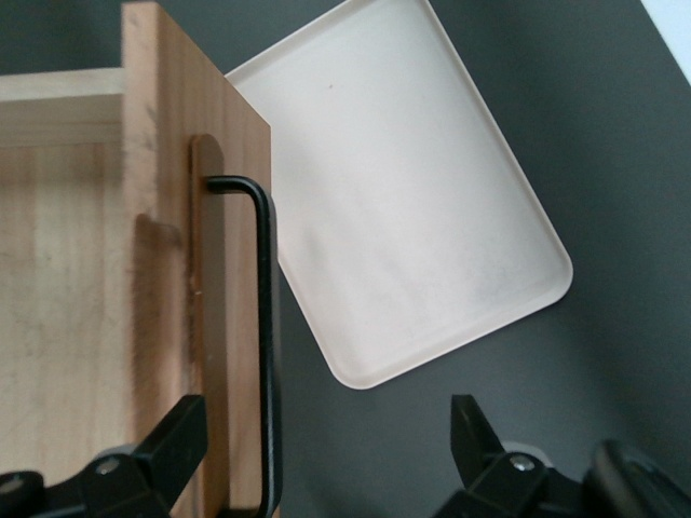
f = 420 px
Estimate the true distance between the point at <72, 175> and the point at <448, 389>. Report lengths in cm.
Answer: 38.0
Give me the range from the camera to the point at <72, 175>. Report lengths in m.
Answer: 0.257
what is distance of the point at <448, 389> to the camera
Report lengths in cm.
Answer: 43.6
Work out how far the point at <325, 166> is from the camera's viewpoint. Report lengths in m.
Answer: 0.458
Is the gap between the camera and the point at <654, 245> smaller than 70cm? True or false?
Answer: true
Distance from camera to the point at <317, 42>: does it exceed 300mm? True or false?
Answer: true
